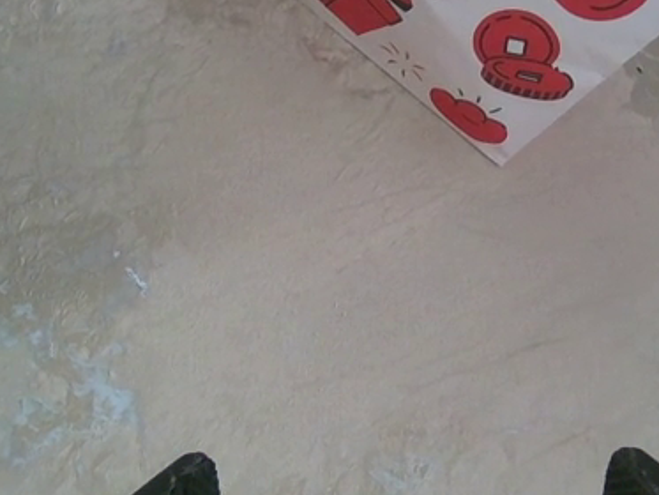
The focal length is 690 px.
Q: Measure how far the spot at pixel 410,179 and the spot at pixel 186,287 are from each other. I need it in inches. No need to be exact.
A: 5 inches
Q: Check if the spot at pixel 564,179 is closer to camera than the spot at pixel 239,476. Answer yes or no.
A: No
Q: Work out how far the spot at pixel 186,287 is from the camera's viewpoint. I need it in inches. No need to be exact.
A: 10 inches
Q: Estimate, in the real 3D scene, the distance from the spot at pixel 239,476 to the spot at pixel 45,129. I need it in inches. No need to be exact.
A: 6 inches
Q: the spot at pixel 469,280 further than 20 inches from cam
Answer yes or no.
A: No
